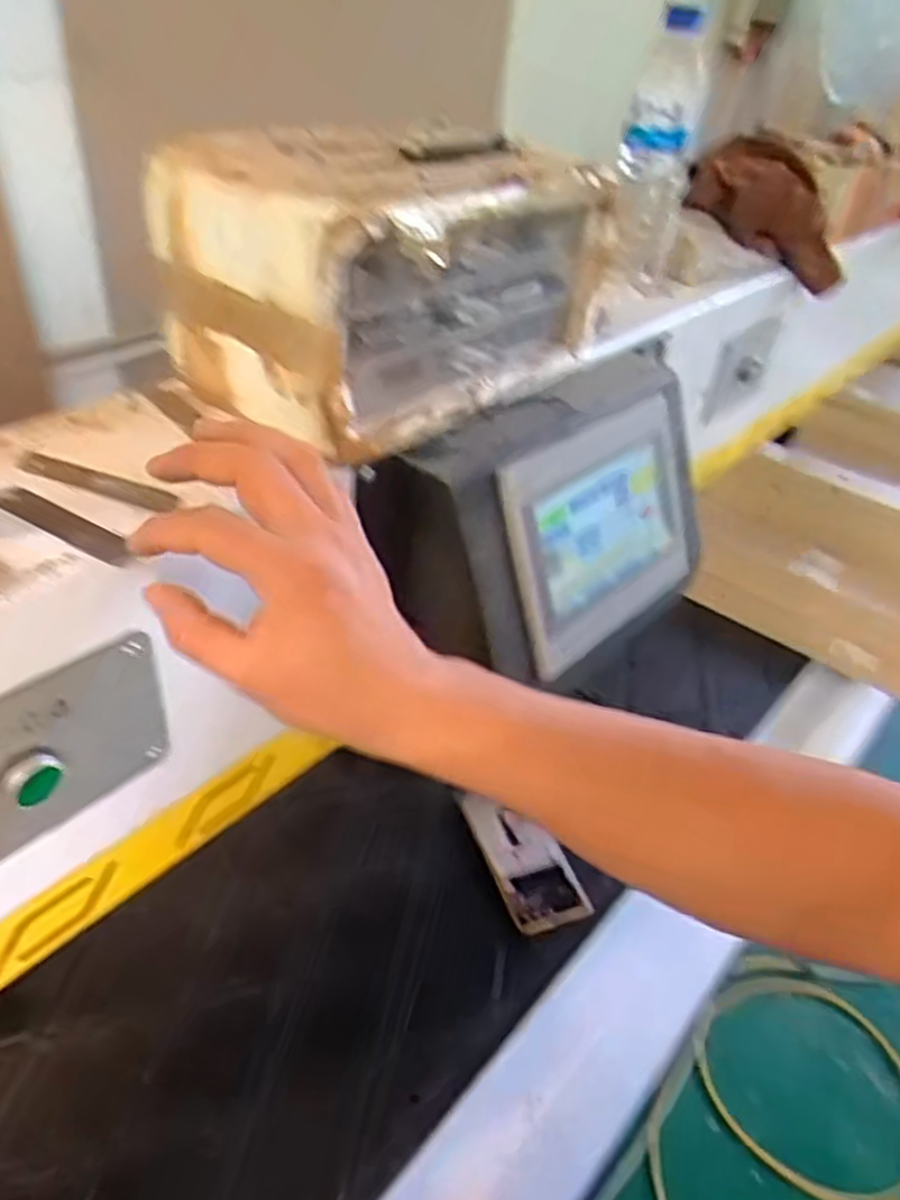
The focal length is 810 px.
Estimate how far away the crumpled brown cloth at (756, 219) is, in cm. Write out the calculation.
Opposite edges: (694, 166), (842, 279)
Actual size ≈ 20.8 cm
Size in the image = sqrt((842 - 694)^2 + (279 - 166)^2) = 186 px
Distance = focal length * actual size / size in the image = 810 * 20.8 / 186 = 90.6 cm
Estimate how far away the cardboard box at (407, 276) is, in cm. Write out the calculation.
Opposite edges: (152, 252), (612, 252)
Actual size ≈ 29.6 cm
Size in the image = 612 - 152 = 460 px
Distance = focal length * actual size / size in the image = 810 * 29.6 / 460 = 52.1 cm
